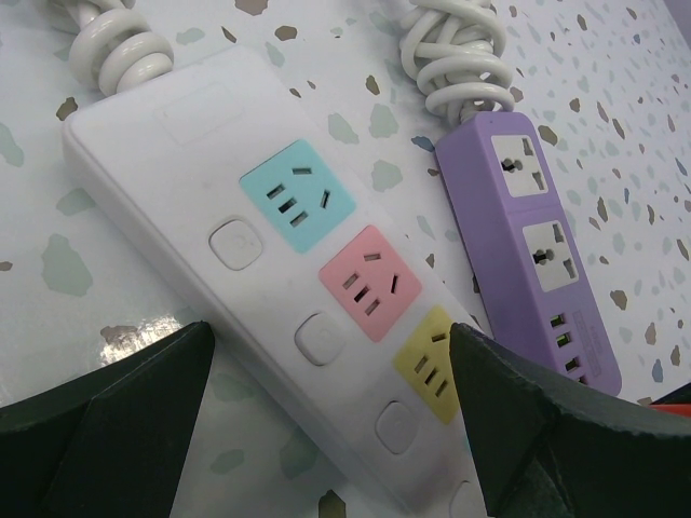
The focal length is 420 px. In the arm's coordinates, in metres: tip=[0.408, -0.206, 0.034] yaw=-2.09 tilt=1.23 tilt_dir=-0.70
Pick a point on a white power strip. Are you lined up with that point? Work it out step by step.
White power strip: pixel (205, 161)
Spot straight below the gripper: (329, 331)
Offset right in the image ≈ -0.049 m
Offset up in the image ≈ 0.051 m
Image right, in the arm's axes = (cos(yaw), sin(yaw)) = (cos(-2.09), sin(-2.09)) = (-0.496, -0.868)
Image up, in the arm's axes = (-sin(yaw), cos(yaw)) = (0.868, -0.496)
Move = offset right * image right + offset up * image up = -0.049 * (-0.496, -0.868) + 0.051 * (0.868, -0.496) = (0.069, 0.017) m
Goal = tip + move = (0.408, -0.206) + (0.069, 0.017) = (0.477, -0.189) m
Distance to move = sqrt(0.069^2 + 0.017^2) = 0.071 m
Lined up (within 0.02 m)? 0.071 >= 0.02, so no
